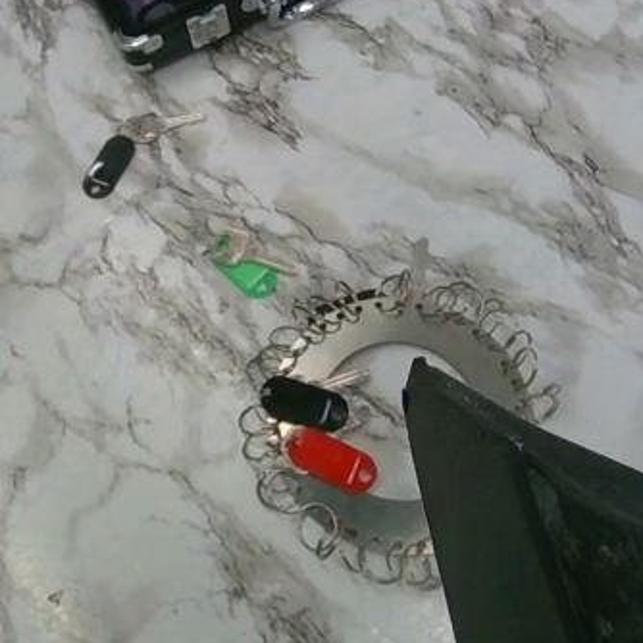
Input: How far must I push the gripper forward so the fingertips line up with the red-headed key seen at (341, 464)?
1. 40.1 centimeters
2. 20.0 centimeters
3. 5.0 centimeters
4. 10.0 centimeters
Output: 4
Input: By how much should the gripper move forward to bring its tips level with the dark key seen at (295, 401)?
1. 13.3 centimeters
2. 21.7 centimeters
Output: 1
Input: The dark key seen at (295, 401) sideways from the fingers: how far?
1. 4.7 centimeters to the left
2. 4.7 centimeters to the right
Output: 2
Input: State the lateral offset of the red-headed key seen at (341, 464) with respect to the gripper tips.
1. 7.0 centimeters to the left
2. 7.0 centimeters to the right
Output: 2
